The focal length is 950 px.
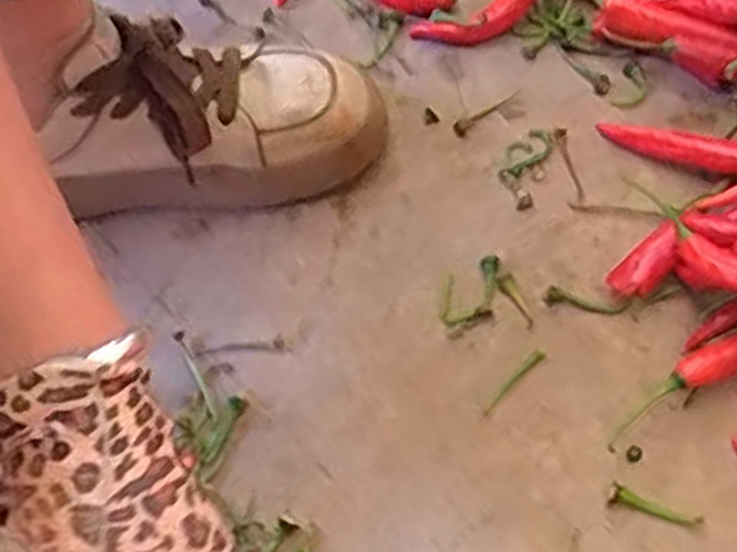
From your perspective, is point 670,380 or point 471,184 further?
point 471,184

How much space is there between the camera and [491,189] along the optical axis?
560mm

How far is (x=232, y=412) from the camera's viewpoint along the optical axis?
519 millimetres

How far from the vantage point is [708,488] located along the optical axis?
45.3cm

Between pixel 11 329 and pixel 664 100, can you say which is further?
pixel 664 100

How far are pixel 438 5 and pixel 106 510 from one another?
420 mm

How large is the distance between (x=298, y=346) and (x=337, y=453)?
0.07m

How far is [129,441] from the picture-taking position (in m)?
0.32

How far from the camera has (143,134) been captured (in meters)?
0.53

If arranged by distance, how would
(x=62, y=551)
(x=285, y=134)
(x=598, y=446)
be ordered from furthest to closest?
1. (x=285, y=134)
2. (x=598, y=446)
3. (x=62, y=551)

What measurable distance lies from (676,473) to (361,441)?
164 mm

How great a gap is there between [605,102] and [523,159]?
0.212 feet

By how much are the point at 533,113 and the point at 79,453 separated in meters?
0.36

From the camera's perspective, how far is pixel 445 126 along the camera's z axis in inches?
23.05

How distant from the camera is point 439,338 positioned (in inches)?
20.55

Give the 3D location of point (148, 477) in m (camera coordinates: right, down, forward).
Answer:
(-0.071, 0.066, 0.319)

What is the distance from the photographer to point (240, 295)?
55.7cm

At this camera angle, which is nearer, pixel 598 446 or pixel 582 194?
pixel 598 446

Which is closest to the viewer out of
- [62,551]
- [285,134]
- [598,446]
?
[62,551]

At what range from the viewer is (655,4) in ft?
1.87

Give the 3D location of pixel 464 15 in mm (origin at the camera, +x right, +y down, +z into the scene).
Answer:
(63, -170, 620)

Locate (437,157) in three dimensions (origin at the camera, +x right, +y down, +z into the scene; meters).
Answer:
(0.042, -0.072, 0.577)

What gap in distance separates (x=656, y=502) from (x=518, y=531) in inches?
2.75
